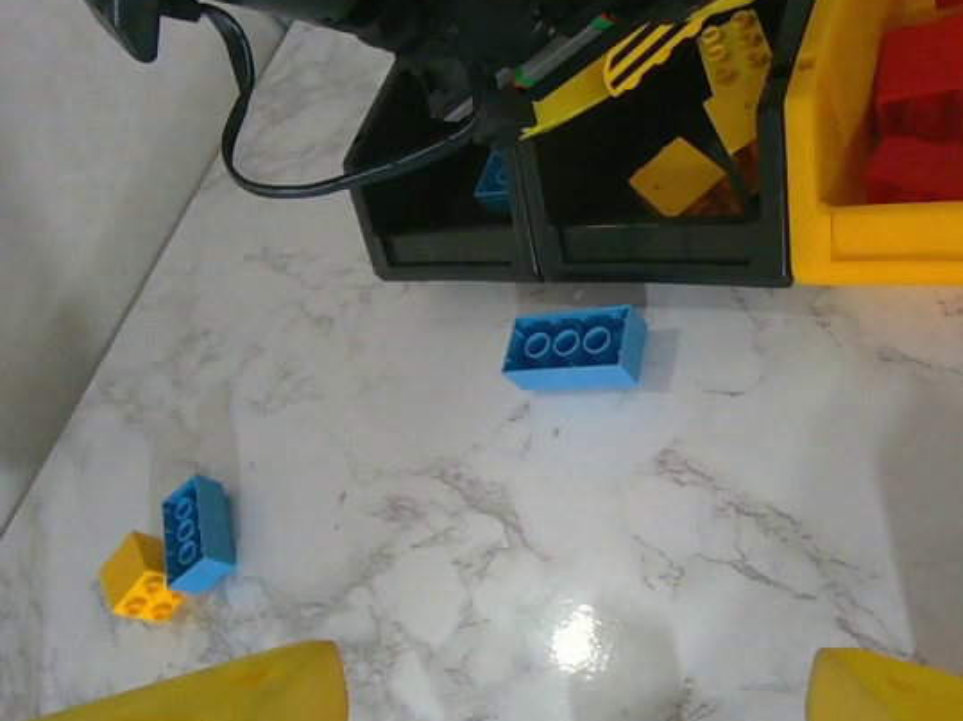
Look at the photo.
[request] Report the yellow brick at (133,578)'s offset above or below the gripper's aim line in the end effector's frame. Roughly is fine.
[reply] Down: 18 centimeters.
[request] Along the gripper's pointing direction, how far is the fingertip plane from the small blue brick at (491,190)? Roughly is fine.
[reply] 35 centimeters.
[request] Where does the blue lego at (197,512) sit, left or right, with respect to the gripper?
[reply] Left.
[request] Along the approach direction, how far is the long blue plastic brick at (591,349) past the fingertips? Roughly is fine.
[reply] 23 centimeters.
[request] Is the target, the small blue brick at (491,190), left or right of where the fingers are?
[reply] Left.
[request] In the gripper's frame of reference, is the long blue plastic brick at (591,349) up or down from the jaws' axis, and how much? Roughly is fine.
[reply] Down: 4 centimeters.
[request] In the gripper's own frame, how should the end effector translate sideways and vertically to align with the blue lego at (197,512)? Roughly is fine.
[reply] Left: 22 centimeters and down: 15 centimeters.
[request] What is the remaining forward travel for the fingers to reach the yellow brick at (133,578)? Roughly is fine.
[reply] 25 centimeters.
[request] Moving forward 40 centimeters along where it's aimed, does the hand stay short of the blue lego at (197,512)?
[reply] No.
